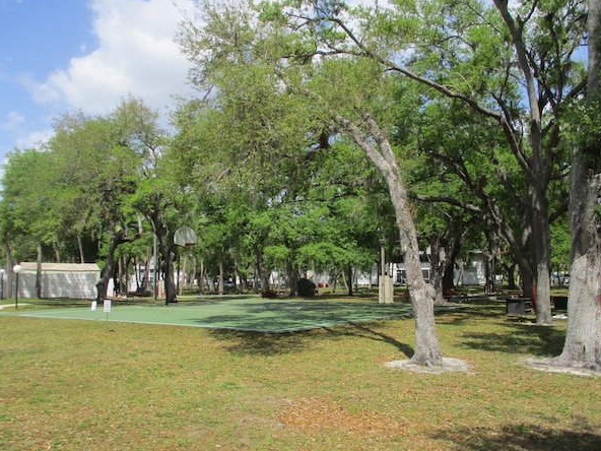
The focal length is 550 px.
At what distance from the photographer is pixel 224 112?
36.4 ft

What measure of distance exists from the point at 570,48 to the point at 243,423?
1474cm

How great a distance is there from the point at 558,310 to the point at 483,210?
5861mm

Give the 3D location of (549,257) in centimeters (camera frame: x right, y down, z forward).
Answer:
(745, 95, 1640)

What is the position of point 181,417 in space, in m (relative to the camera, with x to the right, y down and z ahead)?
(-1.42, 2.28, 6.56)

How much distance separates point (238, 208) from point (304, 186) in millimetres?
21069

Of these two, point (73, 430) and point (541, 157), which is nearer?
point (73, 430)

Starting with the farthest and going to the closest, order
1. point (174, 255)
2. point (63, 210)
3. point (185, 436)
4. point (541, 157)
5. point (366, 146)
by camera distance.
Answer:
point (174, 255) → point (63, 210) → point (541, 157) → point (366, 146) → point (185, 436)

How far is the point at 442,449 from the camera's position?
5342mm

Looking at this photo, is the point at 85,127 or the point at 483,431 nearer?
the point at 483,431

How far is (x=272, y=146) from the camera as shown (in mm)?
11574

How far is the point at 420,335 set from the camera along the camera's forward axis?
9933mm

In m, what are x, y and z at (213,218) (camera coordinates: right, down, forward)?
(-6.40, -0.49, 40.67)

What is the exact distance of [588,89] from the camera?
1002 centimetres

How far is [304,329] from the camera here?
16001mm

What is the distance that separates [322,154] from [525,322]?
984 cm

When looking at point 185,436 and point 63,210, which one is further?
point 63,210

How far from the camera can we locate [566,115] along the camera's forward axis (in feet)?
32.6

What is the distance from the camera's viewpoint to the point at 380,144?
1080 cm

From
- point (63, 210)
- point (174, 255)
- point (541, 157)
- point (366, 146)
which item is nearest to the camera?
point (366, 146)

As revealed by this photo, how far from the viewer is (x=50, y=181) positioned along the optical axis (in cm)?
2749

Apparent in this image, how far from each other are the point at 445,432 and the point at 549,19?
492 inches

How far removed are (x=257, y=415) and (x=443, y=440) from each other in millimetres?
2232
